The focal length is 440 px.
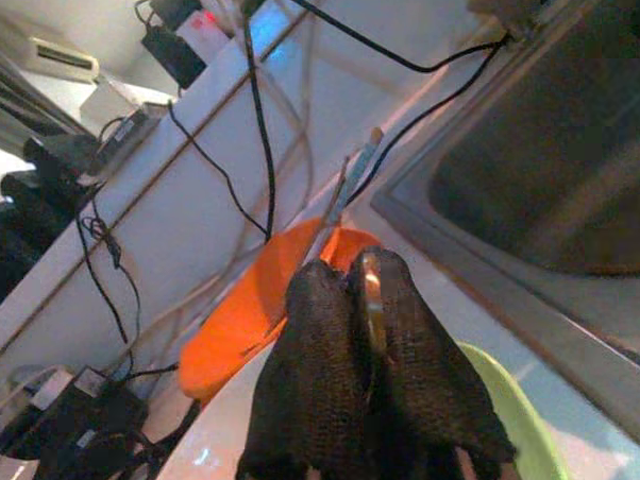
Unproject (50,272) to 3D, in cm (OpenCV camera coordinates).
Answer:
(-33.1, 4.0, 51.7)

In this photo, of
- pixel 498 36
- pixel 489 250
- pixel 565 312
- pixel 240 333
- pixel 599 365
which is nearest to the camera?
pixel 599 365

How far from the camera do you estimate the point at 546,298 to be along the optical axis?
0.21 meters

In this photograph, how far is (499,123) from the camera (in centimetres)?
44.4

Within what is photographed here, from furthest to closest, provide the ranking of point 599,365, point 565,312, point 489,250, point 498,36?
1. point 498,36
2. point 489,250
3. point 565,312
4. point 599,365

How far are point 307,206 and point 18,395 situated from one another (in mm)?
458

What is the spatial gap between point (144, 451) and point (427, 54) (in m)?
0.54

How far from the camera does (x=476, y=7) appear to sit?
1.420 feet

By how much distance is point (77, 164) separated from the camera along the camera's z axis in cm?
55.5

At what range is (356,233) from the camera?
413 millimetres

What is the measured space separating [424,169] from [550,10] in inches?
9.42

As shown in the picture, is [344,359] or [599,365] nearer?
[344,359]

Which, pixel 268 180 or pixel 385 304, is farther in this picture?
pixel 268 180

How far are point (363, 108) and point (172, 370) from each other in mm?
406

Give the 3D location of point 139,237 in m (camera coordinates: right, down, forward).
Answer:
(-0.225, -0.002, 0.529)

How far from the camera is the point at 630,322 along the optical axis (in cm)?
16.7

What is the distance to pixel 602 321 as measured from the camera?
17.6 cm

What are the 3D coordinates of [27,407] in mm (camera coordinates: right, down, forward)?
(-349, 199, 497)

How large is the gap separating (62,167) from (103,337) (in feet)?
0.74

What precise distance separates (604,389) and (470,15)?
1.531ft

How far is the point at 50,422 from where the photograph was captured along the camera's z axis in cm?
47.7

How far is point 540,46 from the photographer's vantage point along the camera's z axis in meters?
0.44

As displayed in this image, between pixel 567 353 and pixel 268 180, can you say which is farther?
pixel 268 180
